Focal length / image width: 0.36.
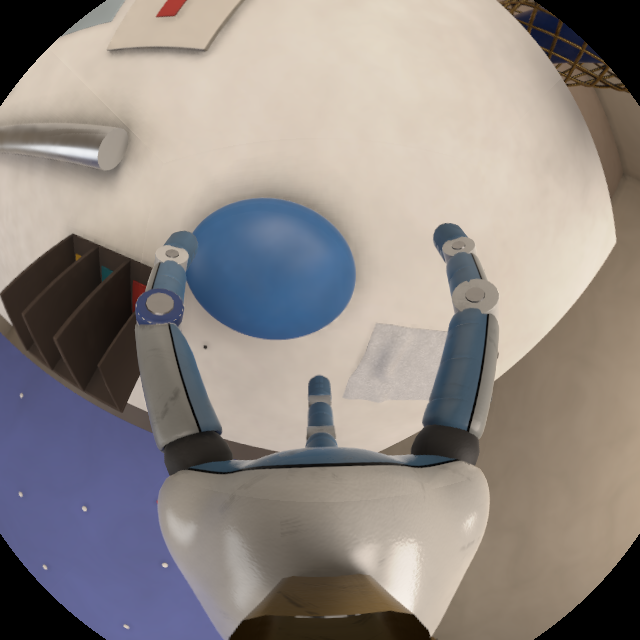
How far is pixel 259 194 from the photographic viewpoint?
0.603 ft

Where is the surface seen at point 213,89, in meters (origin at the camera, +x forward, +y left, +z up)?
(0.112, 0.091, 0.197)

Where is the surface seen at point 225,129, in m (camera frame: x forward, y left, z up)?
(0.140, 0.081, 0.164)

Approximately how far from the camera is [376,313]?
0.912 feet

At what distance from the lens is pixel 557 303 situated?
271 millimetres

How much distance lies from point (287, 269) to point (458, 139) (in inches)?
8.07

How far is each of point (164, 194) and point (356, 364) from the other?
1.088 ft

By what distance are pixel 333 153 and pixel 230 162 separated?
91 mm

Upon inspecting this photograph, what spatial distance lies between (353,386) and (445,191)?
318 mm

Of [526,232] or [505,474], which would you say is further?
[505,474]

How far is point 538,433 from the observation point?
2.913 feet

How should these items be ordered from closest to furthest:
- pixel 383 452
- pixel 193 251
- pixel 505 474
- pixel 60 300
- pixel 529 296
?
1. pixel 193 251
2. pixel 60 300
3. pixel 529 296
4. pixel 505 474
5. pixel 383 452

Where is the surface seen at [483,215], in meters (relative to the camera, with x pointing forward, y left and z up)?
(0.191, -0.178, 0.114)

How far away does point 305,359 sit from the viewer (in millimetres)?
330

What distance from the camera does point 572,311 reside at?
90.3 centimetres

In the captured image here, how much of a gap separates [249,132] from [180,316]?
0.577ft

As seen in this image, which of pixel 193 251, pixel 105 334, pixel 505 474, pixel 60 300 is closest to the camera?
pixel 193 251

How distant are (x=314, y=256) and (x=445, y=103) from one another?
195 mm

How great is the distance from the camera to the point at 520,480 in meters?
0.83

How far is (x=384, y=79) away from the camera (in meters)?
0.11

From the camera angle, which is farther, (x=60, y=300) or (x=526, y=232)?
(x=526, y=232)

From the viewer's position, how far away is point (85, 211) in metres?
0.16

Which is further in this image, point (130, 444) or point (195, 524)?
point (130, 444)
